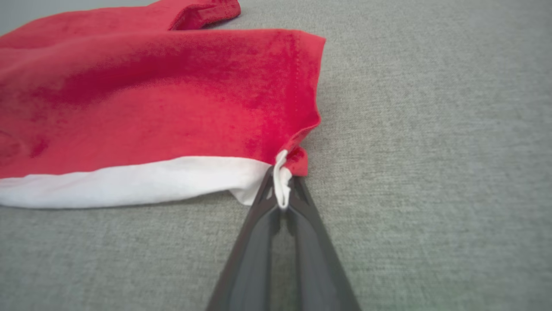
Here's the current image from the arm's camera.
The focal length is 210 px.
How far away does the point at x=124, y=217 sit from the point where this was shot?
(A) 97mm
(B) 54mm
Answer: (A) 97mm
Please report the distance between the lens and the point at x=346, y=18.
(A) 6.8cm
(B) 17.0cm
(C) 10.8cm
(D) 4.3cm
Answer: (B) 17.0cm
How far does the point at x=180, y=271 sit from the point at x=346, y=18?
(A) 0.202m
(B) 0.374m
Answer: (A) 0.202m
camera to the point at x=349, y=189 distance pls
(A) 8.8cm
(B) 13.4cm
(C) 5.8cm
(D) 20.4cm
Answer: (A) 8.8cm
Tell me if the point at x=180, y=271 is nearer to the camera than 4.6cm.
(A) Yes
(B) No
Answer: (B) No
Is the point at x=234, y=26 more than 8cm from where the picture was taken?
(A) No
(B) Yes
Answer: (B) Yes
